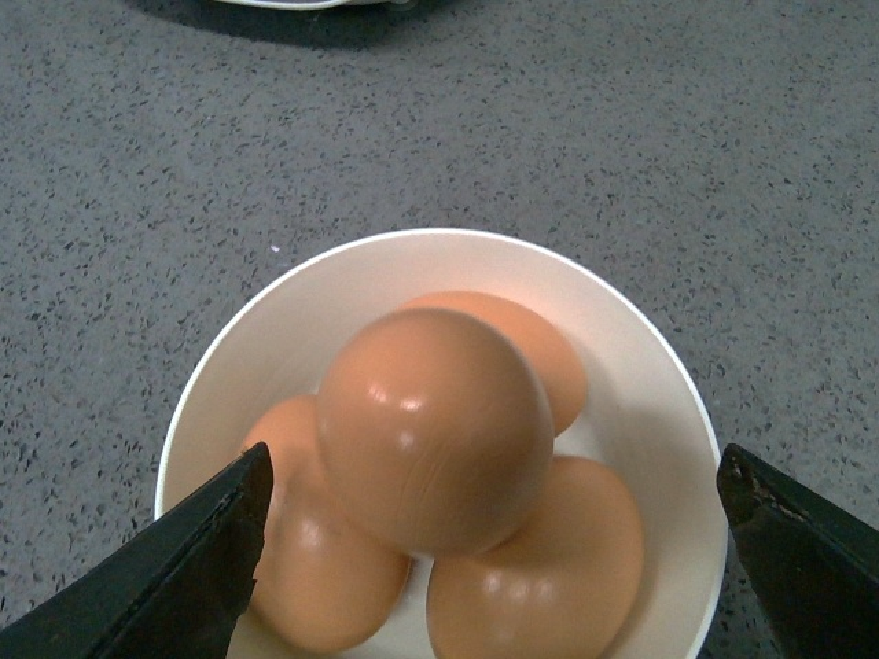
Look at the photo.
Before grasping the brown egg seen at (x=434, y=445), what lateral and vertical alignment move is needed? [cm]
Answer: left 0.9 cm; up 1.6 cm
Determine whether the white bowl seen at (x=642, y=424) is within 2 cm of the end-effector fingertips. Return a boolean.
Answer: false
